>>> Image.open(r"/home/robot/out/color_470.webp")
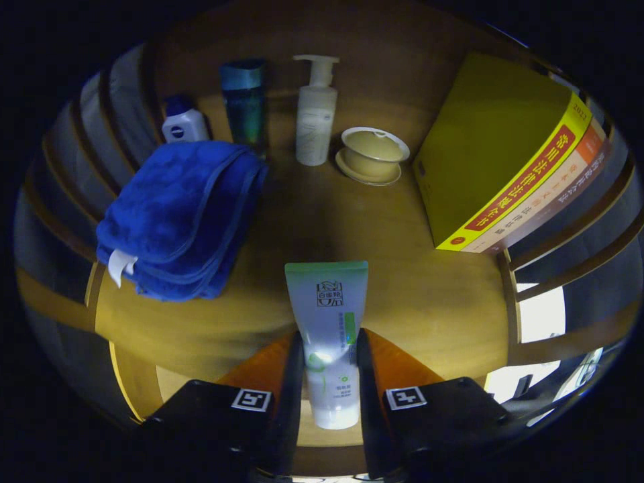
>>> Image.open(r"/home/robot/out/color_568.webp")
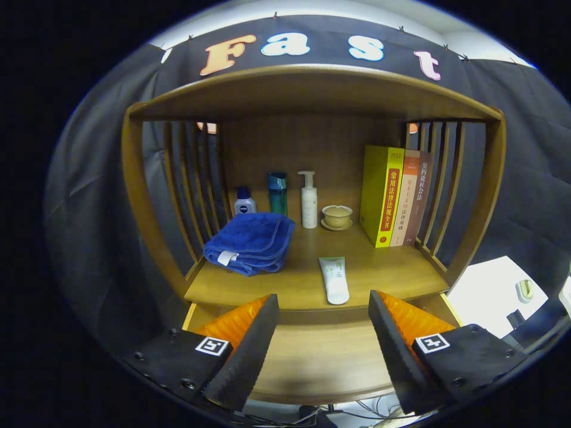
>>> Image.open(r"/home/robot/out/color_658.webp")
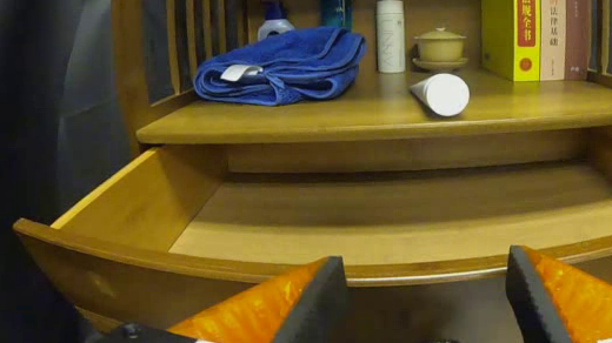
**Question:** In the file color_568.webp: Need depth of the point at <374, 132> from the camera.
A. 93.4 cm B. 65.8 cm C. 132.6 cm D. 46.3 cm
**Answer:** D

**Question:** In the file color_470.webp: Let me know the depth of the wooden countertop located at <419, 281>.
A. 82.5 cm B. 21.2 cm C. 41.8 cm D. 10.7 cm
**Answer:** B

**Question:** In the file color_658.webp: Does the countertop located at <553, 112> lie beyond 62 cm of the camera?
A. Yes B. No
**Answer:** B

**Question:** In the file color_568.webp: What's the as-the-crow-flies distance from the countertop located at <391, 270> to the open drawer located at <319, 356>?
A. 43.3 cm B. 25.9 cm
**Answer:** B

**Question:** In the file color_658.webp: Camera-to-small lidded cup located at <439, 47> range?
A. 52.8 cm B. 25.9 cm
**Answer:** A

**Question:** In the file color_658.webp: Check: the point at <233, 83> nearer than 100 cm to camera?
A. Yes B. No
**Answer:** A

